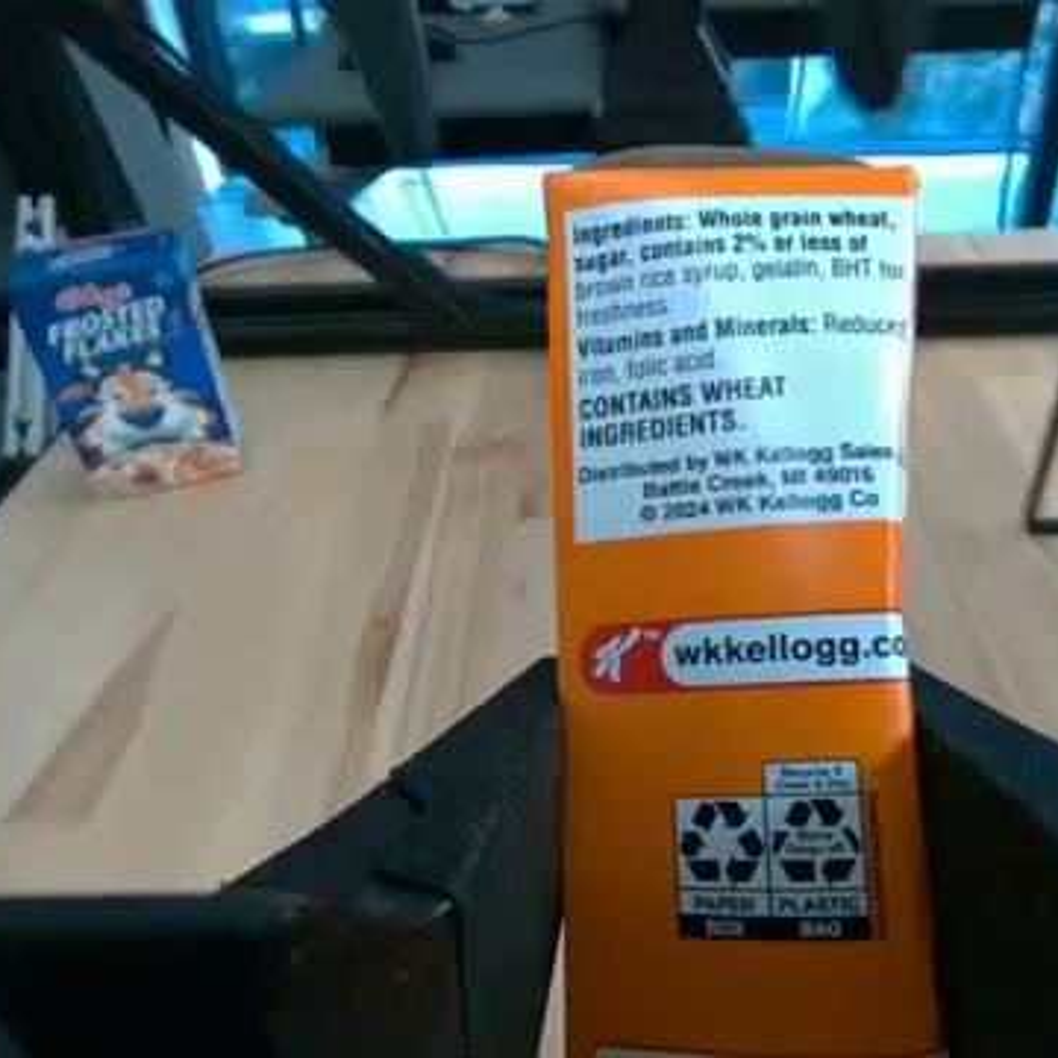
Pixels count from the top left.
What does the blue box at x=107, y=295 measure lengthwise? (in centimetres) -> It's about 12.5 centimetres long.
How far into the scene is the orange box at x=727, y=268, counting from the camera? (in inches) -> Estimated at 3.6 inches.
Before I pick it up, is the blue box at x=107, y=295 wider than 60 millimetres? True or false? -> true
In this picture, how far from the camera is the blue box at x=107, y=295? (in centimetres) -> The camera is 44.0 centimetres from the blue box at x=107, y=295.
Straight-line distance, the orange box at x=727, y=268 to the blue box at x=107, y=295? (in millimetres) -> It's about 440 millimetres.
